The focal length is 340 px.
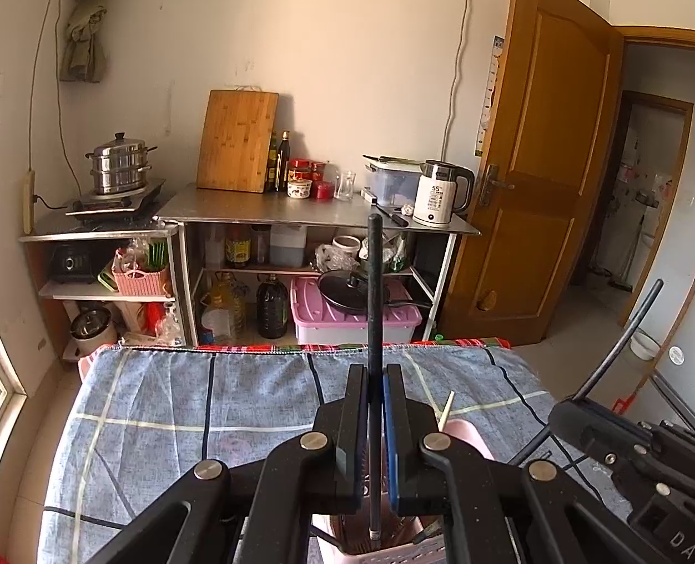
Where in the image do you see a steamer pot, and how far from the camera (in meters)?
(118, 169), 1.014 meters

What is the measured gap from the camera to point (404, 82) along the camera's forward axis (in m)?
1.382

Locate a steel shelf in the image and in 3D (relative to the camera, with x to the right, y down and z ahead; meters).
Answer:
(315, 214), at (-0.119, -0.247, 1.233)

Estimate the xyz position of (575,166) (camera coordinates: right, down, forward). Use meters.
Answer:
(1.113, -0.581, 1.339)

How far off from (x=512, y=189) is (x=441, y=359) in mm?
1085

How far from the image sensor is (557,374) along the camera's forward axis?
1.641 m

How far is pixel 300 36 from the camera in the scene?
120.3 centimetres

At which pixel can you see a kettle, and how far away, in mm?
[440,200], 1200 mm

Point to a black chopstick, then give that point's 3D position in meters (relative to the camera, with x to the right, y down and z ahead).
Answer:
[374,297], at (0.009, 0.005, 0.113)

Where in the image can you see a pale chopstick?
[447,409]

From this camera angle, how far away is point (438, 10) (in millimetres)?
1213

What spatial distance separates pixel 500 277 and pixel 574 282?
6.189ft

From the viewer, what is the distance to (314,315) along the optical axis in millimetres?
1371

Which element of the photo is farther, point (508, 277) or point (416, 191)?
point (508, 277)

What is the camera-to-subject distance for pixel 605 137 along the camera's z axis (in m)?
1.277

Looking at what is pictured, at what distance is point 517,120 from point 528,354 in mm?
1317

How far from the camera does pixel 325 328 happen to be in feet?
4.422

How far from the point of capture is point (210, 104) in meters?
1.248

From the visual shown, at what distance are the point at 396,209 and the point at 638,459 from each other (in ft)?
4.396

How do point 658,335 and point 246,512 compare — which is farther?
point 658,335

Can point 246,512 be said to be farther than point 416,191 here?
No

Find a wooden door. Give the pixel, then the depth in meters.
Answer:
[537,164], 1.299 meters

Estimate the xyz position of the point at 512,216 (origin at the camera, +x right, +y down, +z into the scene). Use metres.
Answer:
(0.744, -0.305, 1.407)
